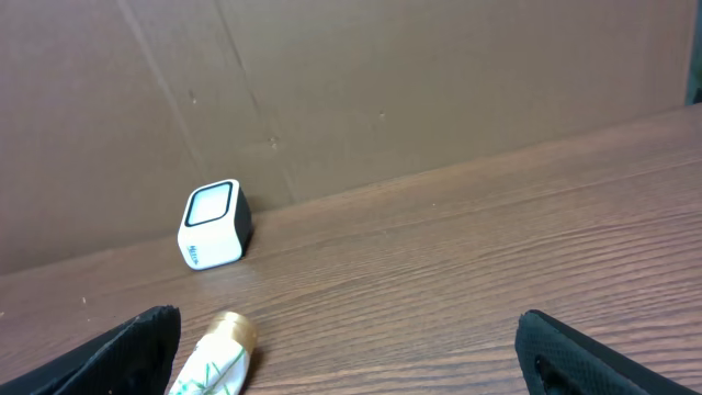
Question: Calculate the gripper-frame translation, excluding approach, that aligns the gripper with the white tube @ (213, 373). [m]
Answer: 0.109 to the left, 0.177 down

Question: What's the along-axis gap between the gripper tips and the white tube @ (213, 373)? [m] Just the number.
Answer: 0.127

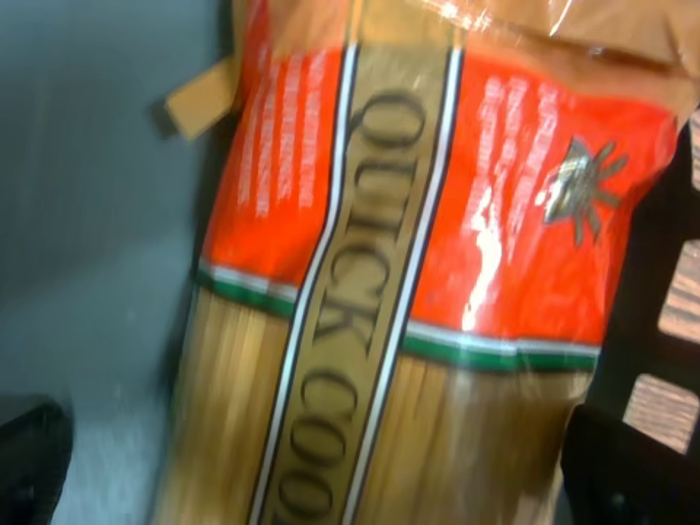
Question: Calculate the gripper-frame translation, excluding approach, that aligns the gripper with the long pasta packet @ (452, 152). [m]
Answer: 0.022 to the right, 0.057 up

